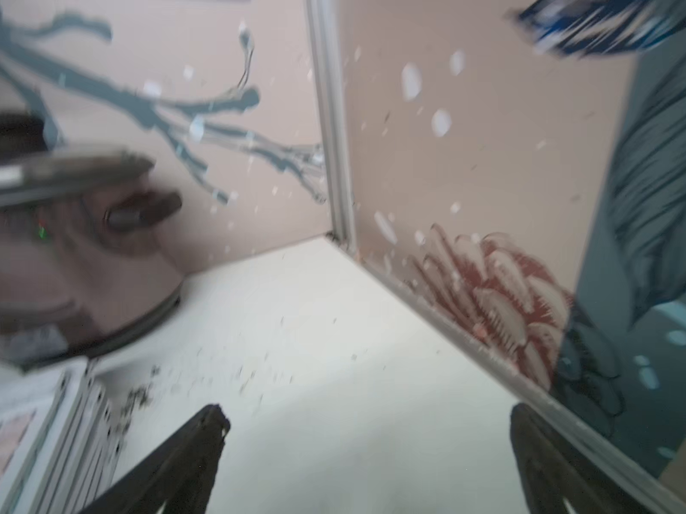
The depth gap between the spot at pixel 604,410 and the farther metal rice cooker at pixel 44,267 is 36 millimeters.
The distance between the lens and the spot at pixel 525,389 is 303 millimeters.
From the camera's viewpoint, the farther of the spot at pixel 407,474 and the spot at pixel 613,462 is the spot at pixel 613,462.
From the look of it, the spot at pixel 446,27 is 256 millimeters from the camera.
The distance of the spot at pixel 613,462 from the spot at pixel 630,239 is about 195 millimeters.
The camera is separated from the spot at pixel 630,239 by 180 millimeters.
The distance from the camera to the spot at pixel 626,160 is 169 millimeters.
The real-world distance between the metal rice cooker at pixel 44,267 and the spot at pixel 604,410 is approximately 498 millimeters.
